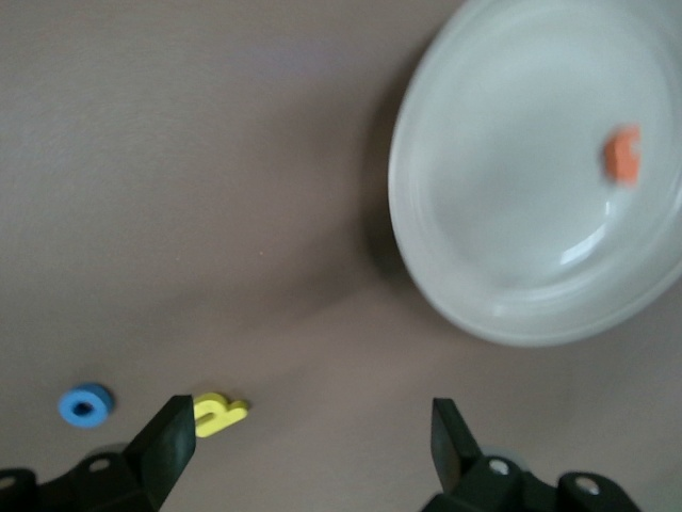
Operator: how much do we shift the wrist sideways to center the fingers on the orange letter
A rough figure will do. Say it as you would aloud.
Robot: Right by seventeen centimetres
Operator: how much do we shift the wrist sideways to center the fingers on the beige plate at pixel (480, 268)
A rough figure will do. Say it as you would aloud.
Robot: Right by nine centimetres
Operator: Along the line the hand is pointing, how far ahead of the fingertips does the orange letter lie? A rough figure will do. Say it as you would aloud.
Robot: Seven centimetres
